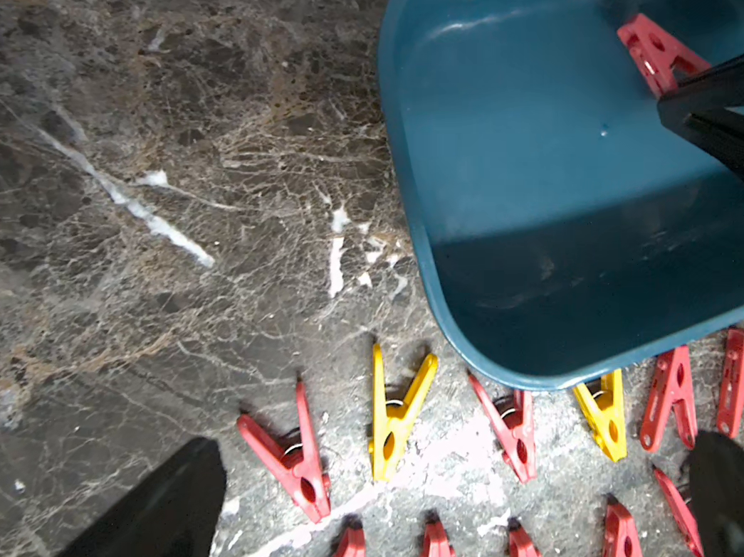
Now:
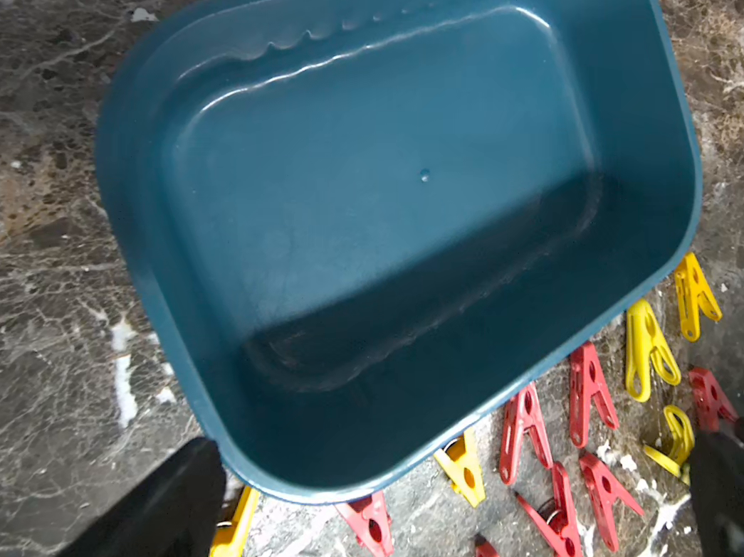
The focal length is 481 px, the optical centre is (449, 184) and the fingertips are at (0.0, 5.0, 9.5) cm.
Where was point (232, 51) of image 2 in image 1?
out of view
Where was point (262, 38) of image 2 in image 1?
out of view
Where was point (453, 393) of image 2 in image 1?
[605, 335]
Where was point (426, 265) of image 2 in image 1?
[594, 218]
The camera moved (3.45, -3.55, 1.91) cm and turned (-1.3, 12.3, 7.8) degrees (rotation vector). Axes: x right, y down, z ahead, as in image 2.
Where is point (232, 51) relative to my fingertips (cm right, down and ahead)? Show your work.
Match in image 1: out of view, so can't triangulate
Depth ≈ 18.3 cm
Right of the camera ≈ -8.3 cm
Down from the camera ≈ -4.7 cm
Offset = (right, down, depth) − fingertips = (-8.3, -4.7, 18.3) − (0.0, 5.0, 9.5) = (-8.3, -9.7, 8.8) cm
Is that point where the fingertips would close? no
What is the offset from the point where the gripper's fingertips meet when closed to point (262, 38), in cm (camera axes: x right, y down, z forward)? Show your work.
Match in image 1: out of view, so can't triangulate
Depth ≈ 18.5 cm
Right of the camera ≈ -7.2 cm
Down from the camera ≈ -5.2 cm
Offset = (right, down, depth) − fingertips = (-7.2, -5.2, 18.5) − (0.0, 5.0, 9.5) = (-7.2, -10.2, 9.0) cm
Is that point where the fingertips would close? no
